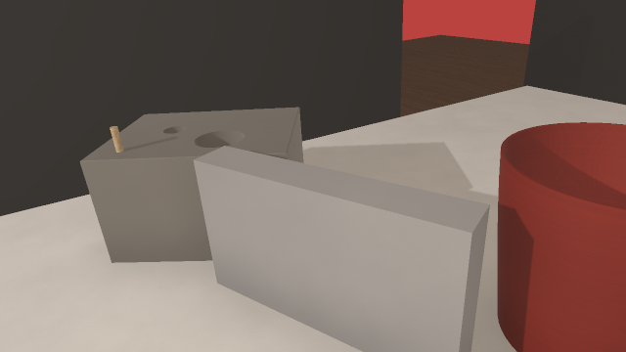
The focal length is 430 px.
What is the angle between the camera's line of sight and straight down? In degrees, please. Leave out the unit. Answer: 65
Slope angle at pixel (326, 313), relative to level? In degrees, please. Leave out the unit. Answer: 90
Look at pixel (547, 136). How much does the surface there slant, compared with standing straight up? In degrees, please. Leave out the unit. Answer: 3
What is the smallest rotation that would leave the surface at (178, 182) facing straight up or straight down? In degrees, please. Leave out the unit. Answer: 90
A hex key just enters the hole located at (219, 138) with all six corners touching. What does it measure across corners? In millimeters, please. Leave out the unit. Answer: 34
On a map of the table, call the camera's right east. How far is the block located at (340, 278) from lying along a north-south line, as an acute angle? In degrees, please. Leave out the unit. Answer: 54
